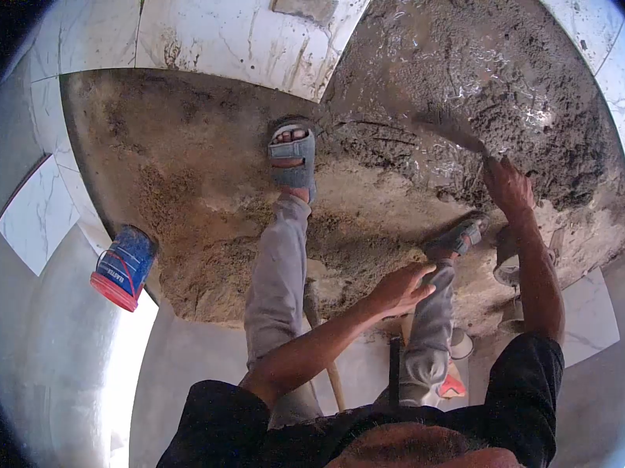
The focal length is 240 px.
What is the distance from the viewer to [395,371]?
0.442m

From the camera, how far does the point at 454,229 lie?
0.674 meters

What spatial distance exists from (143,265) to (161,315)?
28.8 centimetres

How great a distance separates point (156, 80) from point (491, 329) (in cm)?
232.9

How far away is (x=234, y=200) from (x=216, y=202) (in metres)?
0.079

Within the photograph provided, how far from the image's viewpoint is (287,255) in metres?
0.512

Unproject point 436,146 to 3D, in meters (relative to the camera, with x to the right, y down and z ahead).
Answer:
(0.285, -0.210, 0.481)

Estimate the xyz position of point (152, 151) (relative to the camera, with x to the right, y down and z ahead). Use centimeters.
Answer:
(-56.0, -29.0, 66.0)

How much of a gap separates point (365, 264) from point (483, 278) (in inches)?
25.37

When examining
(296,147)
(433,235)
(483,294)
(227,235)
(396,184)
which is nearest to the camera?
(296,147)

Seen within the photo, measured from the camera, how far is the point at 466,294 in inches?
42.69

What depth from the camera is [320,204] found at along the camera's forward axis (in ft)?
2.439

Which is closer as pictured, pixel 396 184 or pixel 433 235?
pixel 396 184

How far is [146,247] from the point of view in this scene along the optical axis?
1064 millimetres

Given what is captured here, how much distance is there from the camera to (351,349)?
1355 millimetres

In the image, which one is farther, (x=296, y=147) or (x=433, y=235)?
(x=433, y=235)

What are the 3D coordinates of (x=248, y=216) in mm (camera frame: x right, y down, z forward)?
(-223, -63, 821)

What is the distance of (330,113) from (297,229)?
0.277m

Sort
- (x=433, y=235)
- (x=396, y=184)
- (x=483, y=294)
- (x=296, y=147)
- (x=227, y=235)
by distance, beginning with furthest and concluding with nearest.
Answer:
(x=483, y=294)
(x=227, y=235)
(x=433, y=235)
(x=396, y=184)
(x=296, y=147)

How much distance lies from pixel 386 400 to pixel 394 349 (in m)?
0.123

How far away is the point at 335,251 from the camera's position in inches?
32.10

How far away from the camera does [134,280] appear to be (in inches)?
37.30

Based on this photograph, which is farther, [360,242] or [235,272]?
[235,272]
